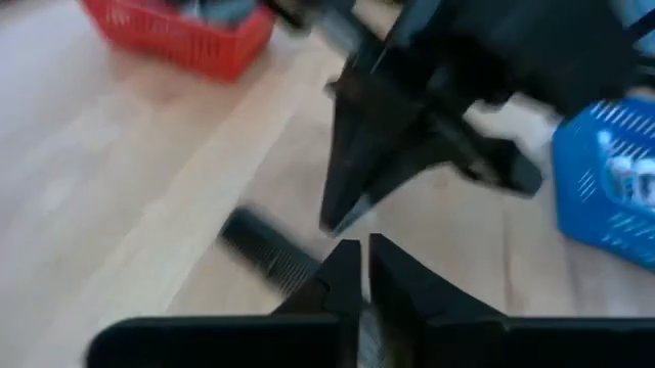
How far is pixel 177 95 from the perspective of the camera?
10.95 inches

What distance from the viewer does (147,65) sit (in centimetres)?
29.5

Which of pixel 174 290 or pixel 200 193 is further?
pixel 200 193

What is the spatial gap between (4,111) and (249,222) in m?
0.201

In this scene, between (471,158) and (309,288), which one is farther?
(471,158)

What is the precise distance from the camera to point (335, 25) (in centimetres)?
13.4

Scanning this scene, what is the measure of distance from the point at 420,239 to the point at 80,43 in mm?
342

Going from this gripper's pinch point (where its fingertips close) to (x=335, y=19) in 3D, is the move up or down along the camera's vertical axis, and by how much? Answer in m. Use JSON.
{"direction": "up", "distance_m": 0.085}

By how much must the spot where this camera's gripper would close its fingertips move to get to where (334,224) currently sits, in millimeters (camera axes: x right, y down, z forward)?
(-8, 0, 62)

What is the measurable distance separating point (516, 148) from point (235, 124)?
20.2 cm

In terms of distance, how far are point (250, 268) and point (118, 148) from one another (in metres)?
0.134

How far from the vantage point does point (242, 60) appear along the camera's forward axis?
0.289m

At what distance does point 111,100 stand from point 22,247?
5.11 inches

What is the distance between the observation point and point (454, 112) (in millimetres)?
158

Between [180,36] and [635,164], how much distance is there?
0.449 metres

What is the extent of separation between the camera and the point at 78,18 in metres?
0.320

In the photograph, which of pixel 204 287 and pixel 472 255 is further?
pixel 472 255

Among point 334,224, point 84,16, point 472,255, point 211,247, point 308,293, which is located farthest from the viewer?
point 84,16

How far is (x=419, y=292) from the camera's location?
6.7 centimetres

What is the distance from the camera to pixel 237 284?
0.192 meters

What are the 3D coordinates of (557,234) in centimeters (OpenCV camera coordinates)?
(17.8, 3.7, 25.7)

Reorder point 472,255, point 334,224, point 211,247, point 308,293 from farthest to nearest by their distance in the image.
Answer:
point 472,255 > point 211,247 > point 334,224 > point 308,293

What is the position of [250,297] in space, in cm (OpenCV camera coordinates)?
(-4.6, 6.3, 18.8)

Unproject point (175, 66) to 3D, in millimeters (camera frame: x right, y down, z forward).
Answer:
(-141, -110, 300)

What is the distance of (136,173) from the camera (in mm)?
226

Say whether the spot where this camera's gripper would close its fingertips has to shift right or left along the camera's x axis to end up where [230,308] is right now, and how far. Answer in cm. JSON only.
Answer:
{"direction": "left", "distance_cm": 6.5}

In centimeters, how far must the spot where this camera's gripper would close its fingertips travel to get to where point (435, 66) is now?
8.8
